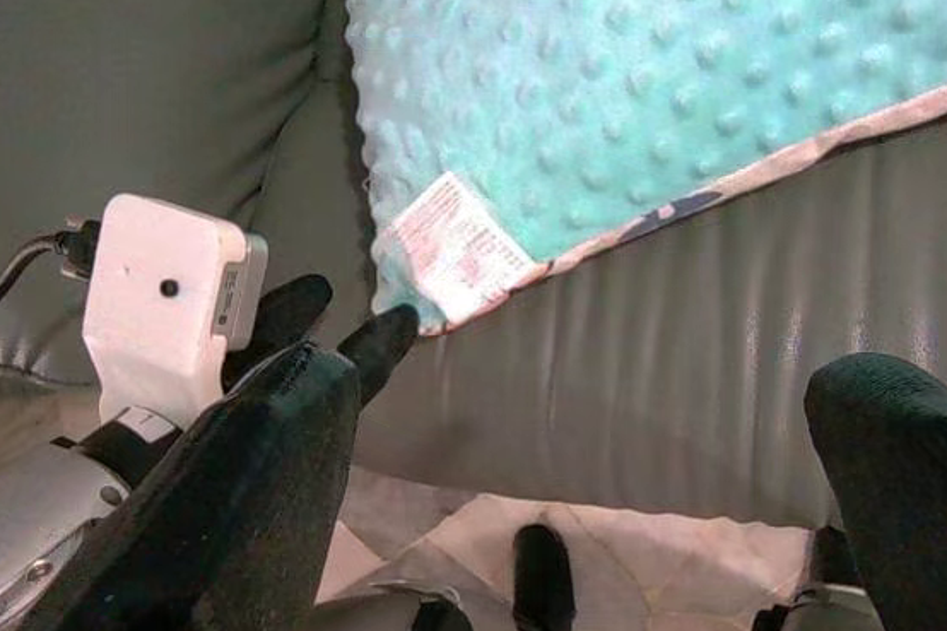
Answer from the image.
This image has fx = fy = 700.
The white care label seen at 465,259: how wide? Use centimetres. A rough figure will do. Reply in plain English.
The real width of the white care label seen at 465,259 is roughly 6 centimeters.

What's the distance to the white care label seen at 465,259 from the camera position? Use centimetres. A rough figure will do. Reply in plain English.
From the viewpoint of this photo, the white care label seen at 465,259 is 30 centimeters away.

